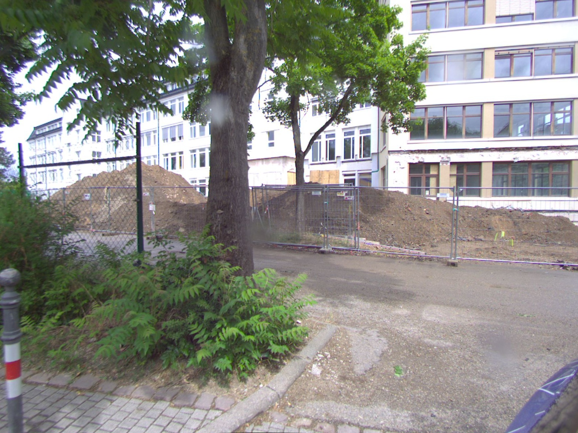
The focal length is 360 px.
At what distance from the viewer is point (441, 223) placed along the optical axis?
16.4 meters

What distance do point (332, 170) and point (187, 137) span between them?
23.9 metres

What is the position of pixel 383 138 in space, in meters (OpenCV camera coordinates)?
(8.47, -6.80, 32.97)

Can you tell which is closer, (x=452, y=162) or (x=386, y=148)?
(x=452, y=162)

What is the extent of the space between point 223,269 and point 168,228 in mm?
4506

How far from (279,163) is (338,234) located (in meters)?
25.3

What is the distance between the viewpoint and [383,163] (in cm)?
3155

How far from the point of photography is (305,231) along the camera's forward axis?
13.1 m

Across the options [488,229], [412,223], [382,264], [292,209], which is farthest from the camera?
[488,229]

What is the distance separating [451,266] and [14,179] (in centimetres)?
931

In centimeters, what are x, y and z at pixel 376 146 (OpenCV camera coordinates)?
(815, -632, 3436)

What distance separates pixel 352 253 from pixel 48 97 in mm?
9498

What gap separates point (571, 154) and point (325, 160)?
64.2 ft

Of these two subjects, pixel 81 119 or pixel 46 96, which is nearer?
pixel 46 96

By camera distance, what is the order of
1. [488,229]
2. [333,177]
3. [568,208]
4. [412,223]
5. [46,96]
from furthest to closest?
[333,177] > [568,208] > [488,229] > [412,223] > [46,96]

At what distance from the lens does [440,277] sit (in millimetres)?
8118

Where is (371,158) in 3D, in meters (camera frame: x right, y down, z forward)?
(7.81, -5.36, 34.99)

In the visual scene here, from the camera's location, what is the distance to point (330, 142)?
123ft

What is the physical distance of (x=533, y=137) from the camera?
2701 centimetres

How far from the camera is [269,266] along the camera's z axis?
8.65 meters

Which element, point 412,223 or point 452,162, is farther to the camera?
point 452,162

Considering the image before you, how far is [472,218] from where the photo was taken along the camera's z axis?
18.1 metres

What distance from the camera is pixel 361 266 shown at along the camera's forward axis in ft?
30.2
